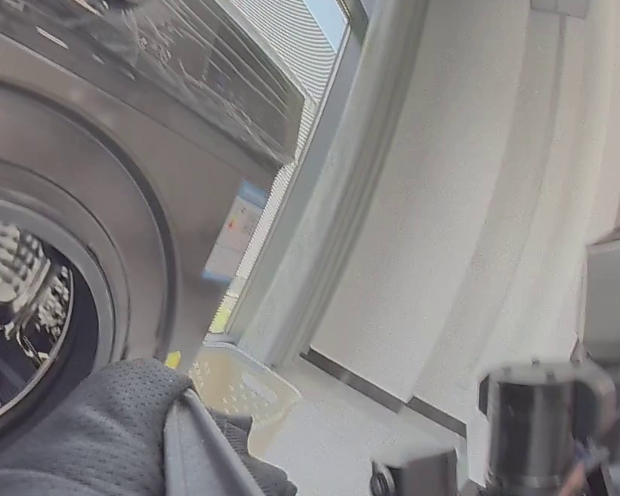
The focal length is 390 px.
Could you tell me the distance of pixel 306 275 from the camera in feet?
6.668

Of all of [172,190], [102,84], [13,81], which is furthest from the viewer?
[172,190]

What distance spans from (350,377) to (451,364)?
0.600 m

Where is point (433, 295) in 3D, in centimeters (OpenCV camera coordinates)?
(73.1, 28.2, 243.7)

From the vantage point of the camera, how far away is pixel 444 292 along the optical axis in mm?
2426

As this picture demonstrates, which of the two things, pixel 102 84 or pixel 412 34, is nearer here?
pixel 102 84

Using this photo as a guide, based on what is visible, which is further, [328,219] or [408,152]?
[408,152]

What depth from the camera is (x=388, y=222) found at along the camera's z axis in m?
2.542

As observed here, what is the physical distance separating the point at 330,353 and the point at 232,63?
93.69 inches

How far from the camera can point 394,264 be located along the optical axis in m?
2.508

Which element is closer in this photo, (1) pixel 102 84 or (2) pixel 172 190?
(1) pixel 102 84

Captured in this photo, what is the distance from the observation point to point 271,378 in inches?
40.04

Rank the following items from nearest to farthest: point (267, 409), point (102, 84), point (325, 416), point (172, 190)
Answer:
point (102, 84), point (172, 190), point (267, 409), point (325, 416)

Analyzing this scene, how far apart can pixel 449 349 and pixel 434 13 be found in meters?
2.150

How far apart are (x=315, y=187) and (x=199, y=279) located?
5.478 feet

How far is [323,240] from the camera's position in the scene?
206.2 centimetres

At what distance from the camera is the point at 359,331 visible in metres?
2.518

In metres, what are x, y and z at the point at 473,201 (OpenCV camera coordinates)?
(0.983, -0.249, 2.429)

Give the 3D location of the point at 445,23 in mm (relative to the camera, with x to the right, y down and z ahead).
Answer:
(1035, -1451, 2542)

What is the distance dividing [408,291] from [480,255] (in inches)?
18.76

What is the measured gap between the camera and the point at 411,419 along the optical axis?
7.808 ft

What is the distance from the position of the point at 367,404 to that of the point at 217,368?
153.4 cm

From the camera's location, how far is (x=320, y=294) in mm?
2325
